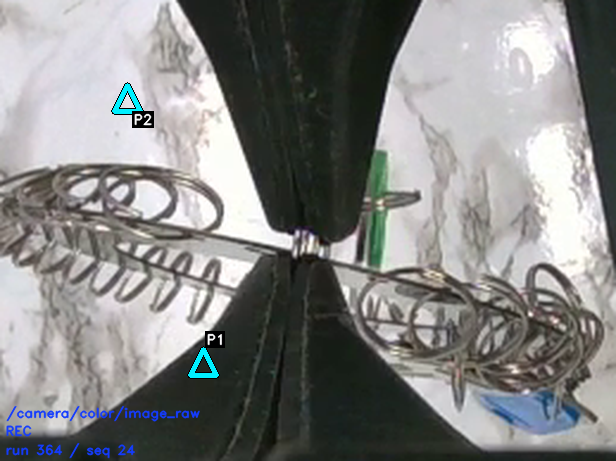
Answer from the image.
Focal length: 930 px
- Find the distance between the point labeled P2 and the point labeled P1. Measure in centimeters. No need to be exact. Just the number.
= 40
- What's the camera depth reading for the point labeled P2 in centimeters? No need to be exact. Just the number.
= 48
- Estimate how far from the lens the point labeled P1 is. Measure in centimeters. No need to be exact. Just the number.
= 10
